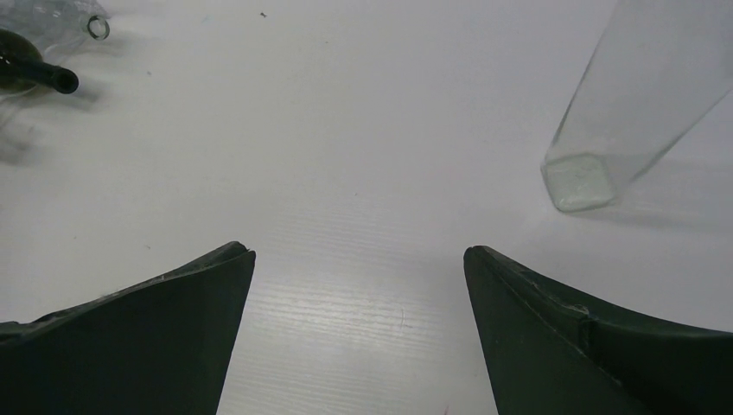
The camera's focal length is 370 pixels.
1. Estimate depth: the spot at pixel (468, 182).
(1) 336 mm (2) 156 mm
(1) 336 mm
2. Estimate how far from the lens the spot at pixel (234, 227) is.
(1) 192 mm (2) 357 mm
(2) 357 mm
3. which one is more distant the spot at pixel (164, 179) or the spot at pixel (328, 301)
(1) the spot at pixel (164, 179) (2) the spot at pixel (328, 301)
(1) the spot at pixel (164, 179)
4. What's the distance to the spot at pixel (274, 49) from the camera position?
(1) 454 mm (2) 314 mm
(1) 454 mm
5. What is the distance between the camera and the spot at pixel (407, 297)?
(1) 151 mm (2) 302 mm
(2) 302 mm
